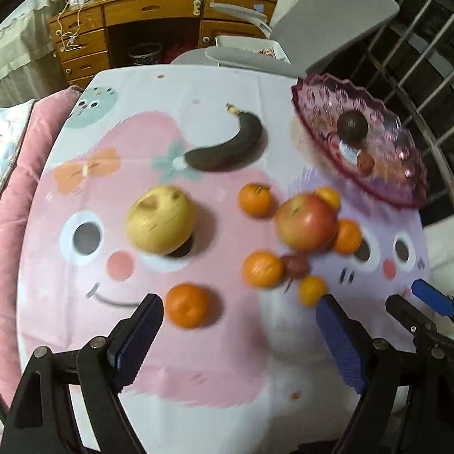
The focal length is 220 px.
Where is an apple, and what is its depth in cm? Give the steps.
Position in the image: (305, 223)
Edges: (297, 194), (316, 251)
Apparent size = √((316 − 297)² + (251 − 194)²) = 60 px
Actual size ≈ 6.3 cm
Depth = focal length × actual size ÷ apparent size = 220 × 6.3 ÷ 60 = 23.1 cm
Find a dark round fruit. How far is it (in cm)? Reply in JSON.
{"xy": [353, 125], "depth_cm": 29.8}
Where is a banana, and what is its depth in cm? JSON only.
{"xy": [227, 146], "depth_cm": 26.2}
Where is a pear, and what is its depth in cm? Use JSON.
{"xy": [162, 219], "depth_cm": 18.8}
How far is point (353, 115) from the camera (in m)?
0.30
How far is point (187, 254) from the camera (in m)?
0.24
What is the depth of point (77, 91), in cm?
46.0
